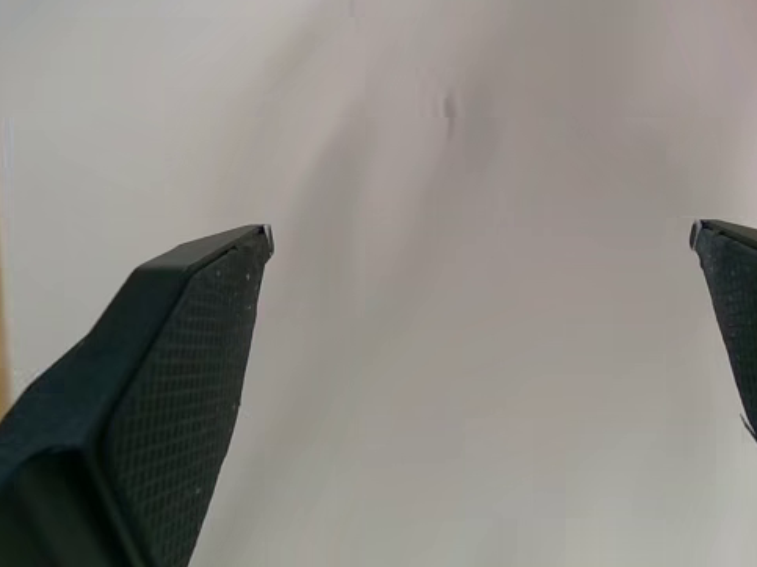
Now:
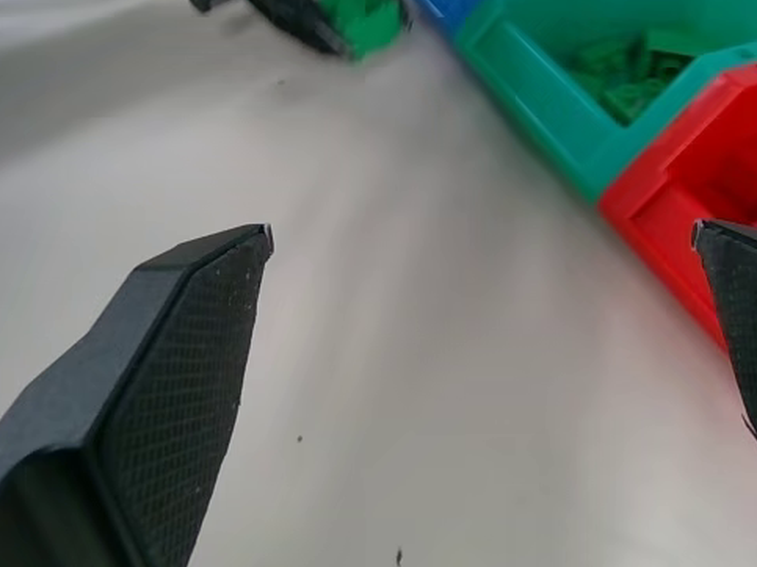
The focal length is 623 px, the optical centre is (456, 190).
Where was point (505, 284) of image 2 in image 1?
out of view
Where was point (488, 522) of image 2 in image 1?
[525, 89]
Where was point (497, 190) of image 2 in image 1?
out of view
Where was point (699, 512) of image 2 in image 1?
[747, 102]
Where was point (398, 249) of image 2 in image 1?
out of view
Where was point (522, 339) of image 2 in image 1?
out of view
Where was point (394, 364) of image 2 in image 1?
out of view
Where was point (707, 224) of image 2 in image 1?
on the gripper
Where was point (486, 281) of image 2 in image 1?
out of view
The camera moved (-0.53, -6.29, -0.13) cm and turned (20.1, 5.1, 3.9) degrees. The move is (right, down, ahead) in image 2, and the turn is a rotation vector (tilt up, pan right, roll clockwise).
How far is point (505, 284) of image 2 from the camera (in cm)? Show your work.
Same point in image 1: out of view, so can't triangulate
Depth ≈ 23.9 cm
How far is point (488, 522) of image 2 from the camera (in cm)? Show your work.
Same point in image 1: (525, 89)
Lens distortion: small
With the camera's turn undone = (525, 89) rotated by (-20.1, -5.1, -3.9) degrees = (469, 307)
Parallax in y = 307 - 522 = -215 px
Pixels from centre = 307 - 190 = 117 px
Depth = (focal length × move down - pixels from centre × move ahead) / parallax = (623 × (-6.29) - 117 × (-0.13)) / (-215) = (-3918.67 - (-15.21)) / (-215) = -3903.46 / (-215) = 18.2 cm
